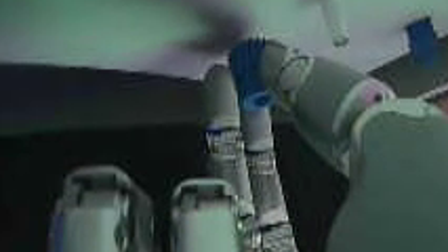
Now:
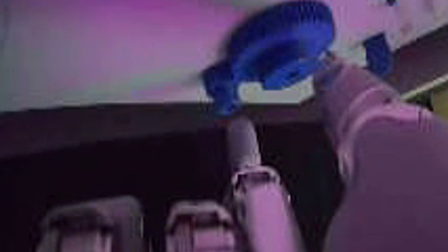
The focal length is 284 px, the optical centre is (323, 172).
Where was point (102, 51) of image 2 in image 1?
out of view
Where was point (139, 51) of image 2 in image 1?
out of view
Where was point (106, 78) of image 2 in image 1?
[94, 25]
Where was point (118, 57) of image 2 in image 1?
out of view
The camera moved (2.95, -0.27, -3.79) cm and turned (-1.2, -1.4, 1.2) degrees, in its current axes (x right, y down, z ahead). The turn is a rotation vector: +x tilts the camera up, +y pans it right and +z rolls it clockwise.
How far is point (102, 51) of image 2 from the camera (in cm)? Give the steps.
In image 1: out of view, so can't triangulate
Depth ≈ 9.1 cm
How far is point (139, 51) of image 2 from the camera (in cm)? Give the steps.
In image 1: out of view, so can't triangulate
Depth ≈ 10.6 cm
